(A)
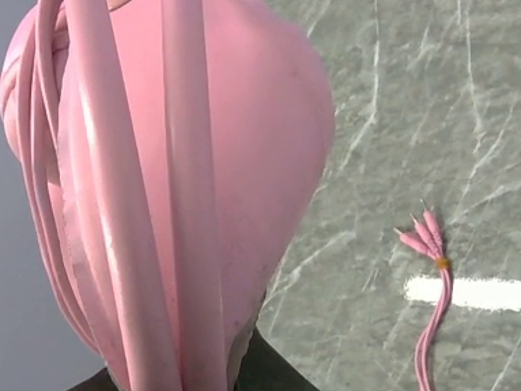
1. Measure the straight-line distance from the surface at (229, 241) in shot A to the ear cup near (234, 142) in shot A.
1.5 cm.
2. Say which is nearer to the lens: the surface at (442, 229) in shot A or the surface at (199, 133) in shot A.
The surface at (199, 133) in shot A.
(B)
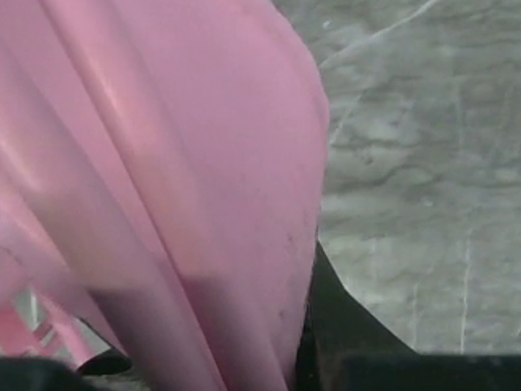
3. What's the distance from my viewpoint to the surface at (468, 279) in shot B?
28.7 cm.
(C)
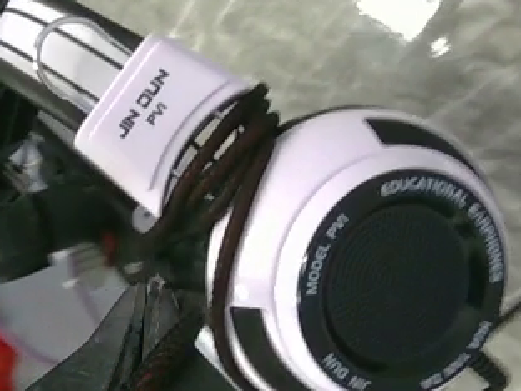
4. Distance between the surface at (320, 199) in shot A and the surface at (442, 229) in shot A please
16.6 cm.
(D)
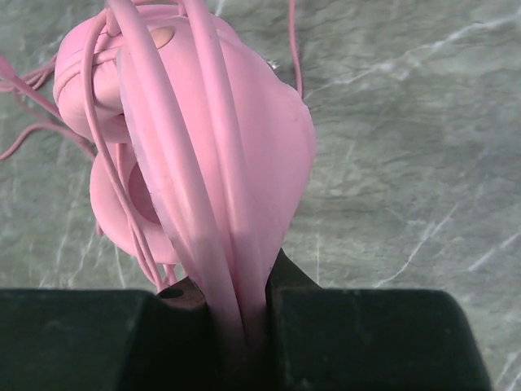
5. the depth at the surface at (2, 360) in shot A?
77.7 cm.
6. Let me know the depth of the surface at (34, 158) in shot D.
32.4 cm.
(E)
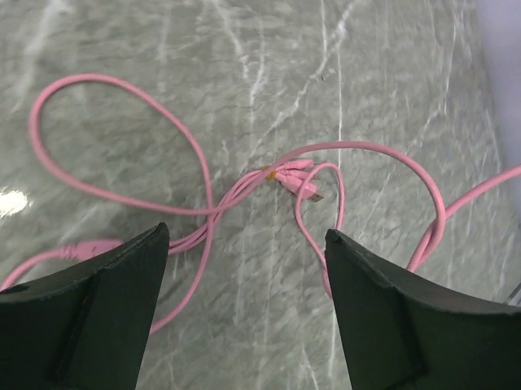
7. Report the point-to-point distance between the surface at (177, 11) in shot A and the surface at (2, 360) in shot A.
84.6 cm.
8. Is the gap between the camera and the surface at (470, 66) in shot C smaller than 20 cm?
No.
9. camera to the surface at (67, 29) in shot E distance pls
19.8 cm.
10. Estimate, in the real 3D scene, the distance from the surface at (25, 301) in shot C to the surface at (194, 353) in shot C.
80.3 cm.
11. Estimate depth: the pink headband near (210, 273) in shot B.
6.7 cm.
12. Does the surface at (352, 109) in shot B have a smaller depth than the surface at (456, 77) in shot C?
Yes.
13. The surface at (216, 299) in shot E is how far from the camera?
23.9 cm.
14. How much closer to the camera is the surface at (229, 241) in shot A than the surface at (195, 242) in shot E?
15.4 cm.
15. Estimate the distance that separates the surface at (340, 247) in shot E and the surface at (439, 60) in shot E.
45.8 cm.
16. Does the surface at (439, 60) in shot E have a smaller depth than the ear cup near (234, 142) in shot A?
No.
